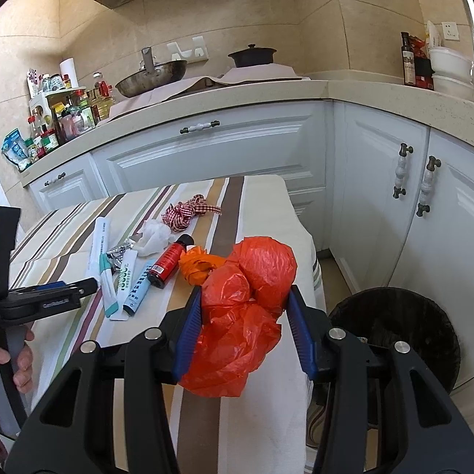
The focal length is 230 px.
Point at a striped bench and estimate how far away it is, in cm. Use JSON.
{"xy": [64, 233], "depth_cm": 38.0}
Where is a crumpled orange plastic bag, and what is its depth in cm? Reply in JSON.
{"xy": [243, 313], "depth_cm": 9.8}
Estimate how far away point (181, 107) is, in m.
0.546
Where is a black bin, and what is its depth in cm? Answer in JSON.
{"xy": [396, 327], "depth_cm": 36.0}
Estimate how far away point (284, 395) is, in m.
0.126
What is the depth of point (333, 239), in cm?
88.4
